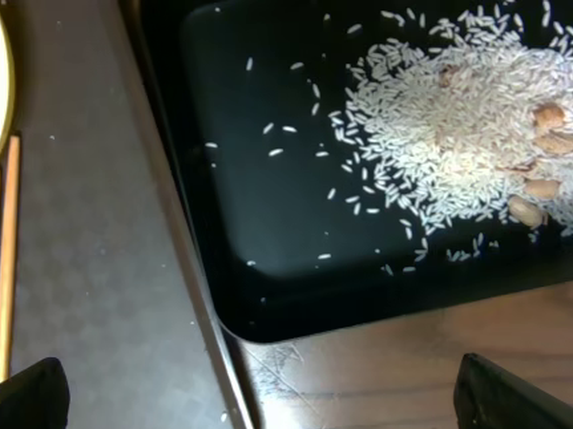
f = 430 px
### Is the gap between the fingertips and the black tray located at (266,221) smaller than 77 mm?
no

